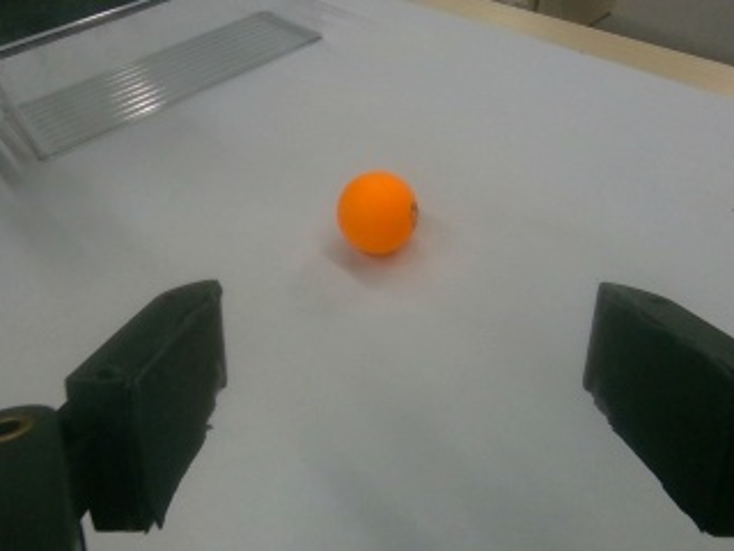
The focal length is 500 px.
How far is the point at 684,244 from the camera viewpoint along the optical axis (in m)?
0.26

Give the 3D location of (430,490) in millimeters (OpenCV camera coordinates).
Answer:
(23, 77, 180)

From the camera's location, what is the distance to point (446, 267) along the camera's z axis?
0.25 meters

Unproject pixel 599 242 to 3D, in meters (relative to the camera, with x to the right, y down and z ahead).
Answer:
(0.121, -0.017, 0.260)

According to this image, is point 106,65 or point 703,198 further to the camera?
point 106,65

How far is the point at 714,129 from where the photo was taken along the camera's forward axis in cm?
32.4

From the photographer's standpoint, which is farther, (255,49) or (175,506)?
(255,49)

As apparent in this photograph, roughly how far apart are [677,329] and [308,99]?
33.9cm

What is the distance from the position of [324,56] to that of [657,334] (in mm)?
399

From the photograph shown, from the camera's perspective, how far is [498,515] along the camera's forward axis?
0.17 m

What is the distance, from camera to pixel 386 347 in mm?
222

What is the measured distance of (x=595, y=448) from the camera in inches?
7.39

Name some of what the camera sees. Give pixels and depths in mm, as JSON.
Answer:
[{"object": "ball", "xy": [379, 212], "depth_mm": 235}]

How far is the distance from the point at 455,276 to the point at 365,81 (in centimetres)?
21.0

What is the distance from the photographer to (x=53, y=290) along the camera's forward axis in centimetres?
25.3

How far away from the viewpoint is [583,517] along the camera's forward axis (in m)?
0.17

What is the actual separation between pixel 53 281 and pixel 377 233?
172 mm
